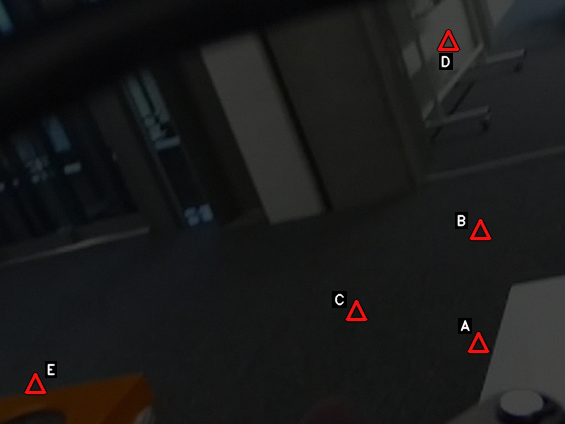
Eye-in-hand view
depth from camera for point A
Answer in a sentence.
I'd estimate 259 cm.
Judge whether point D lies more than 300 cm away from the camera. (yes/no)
Yes
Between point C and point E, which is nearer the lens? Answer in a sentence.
Point C is the nearer one.
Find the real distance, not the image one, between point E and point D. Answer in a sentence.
That's roughly 303 cm.
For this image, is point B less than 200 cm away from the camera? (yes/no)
No
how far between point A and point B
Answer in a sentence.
That's roughly 91 cm.
